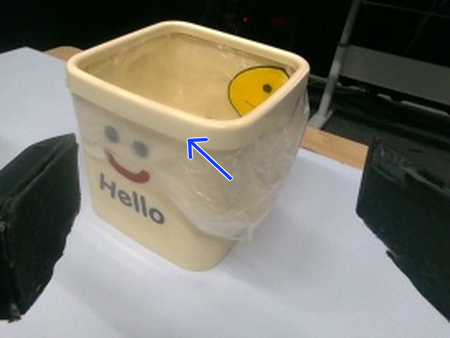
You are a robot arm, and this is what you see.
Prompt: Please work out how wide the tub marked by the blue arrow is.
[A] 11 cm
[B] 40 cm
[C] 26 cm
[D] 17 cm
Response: D

